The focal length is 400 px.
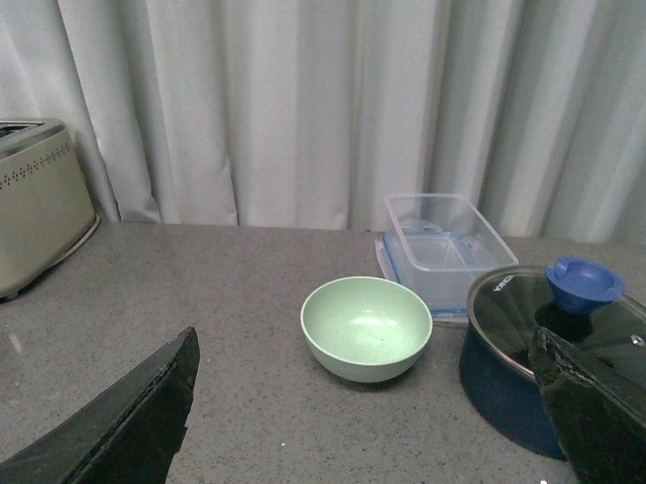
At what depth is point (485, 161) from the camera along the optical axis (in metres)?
0.630

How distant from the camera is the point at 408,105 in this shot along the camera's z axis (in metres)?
0.591

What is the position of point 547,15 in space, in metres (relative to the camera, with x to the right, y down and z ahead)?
(0.305, -0.315, 0.541)

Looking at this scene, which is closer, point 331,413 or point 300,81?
point 331,413

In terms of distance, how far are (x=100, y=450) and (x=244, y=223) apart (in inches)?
26.14

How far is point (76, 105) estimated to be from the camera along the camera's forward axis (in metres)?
0.615

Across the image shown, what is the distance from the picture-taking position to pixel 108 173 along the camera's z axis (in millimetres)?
661

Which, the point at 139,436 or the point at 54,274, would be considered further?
the point at 54,274

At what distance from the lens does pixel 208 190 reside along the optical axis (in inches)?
26.61

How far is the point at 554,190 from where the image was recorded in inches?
26.35

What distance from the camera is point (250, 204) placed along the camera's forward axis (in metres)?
0.692

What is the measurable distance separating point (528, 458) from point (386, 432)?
12.2 cm

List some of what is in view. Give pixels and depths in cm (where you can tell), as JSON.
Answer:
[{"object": "clear container", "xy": [444, 242]}, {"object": "pot", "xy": [500, 388], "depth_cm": 34.2}]

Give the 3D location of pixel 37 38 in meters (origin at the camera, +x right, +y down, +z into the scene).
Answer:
(-0.402, -0.294, 0.562)

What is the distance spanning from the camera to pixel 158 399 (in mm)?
81

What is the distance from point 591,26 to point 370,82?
29.4 cm

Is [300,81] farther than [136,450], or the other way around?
[300,81]

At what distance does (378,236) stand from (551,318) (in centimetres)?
35.4
